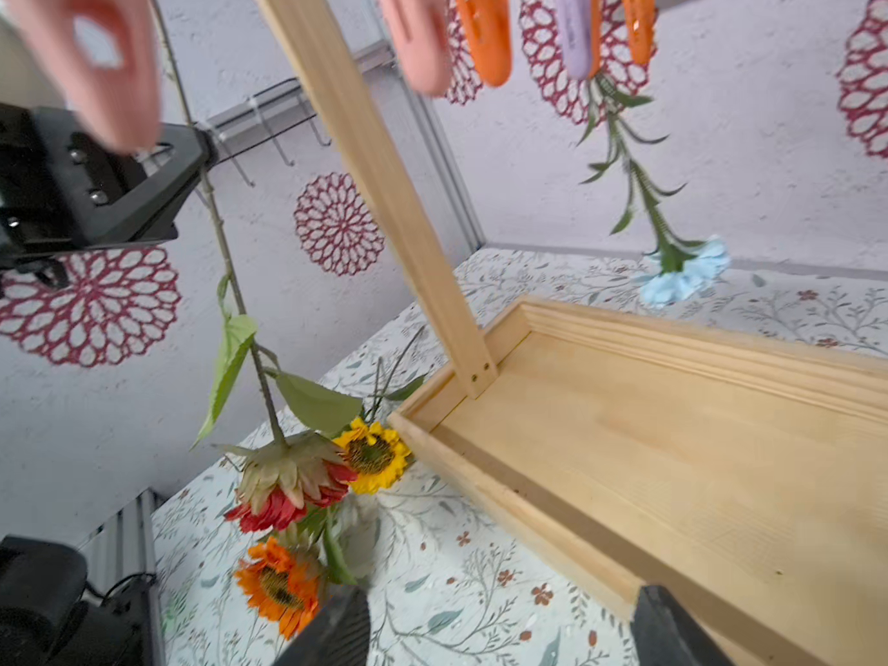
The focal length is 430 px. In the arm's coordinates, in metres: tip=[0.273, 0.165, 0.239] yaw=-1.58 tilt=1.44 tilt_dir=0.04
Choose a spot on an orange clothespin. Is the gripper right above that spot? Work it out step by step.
Orange clothespin: pixel (486, 58)
Going straight down, the gripper lands: below the picture
Gap right in the picture ≈ 0.027 m
Gap up in the picture ≈ 0.161 m
Picture right, in the arm's axes = (cos(yaw), sin(yaw)) = (cos(-1.58), sin(-1.58)) = (-0.009, -1.000)
Picture up, in the arm's axes = (-sin(yaw), cos(yaw)) = (1.000, -0.009)
Move = gap right × picture right + gap up × picture up = 0.027 × (-0.009, -1.000) + 0.161 × (1.000, -0.009) = (0.161, -0.028) m
Target = tip + move = (0.273, 0.165) + (0.161, -0.028) = (0.434, 0.137) m
Length of the move = √(0.161² + (-0.028)²) = 0.163 m
Lined up (within 0.02 m)? 0.163 ≥ 0.02, so no
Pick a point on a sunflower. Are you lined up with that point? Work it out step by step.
Sunflower: pixel (374, 449)
Going straight down, the gripper lands: below the picture
Gap right in the picture ≈ -0.229 m
Gap up in the picture ≈ 0.304 m
Picture right, in the arm's axes = (cos(yaw), sin(yaw)) = (cos(-1.58), sin(-1.58)) = (-0.009, -1.000)
Picture up, in the arm's axes = (-sin(yaw), cos(yaw)) = (1.000, -0.009)
Move = gap right × picture right + gap up × picture up = -0.229 × (-0.009, -1.000) + 0.304 × (1.000, -0.009) = (0.306, 0.226) m
Target = tip + move = (0.273, 0.165) + (0.306, 0.226) = (0.579, 0.391) m
Length of the move = √(0.306² + 0.226²) = 0.380 m
Lined up (within 0.02 m)? 0.380 ≥ 0.02, so no
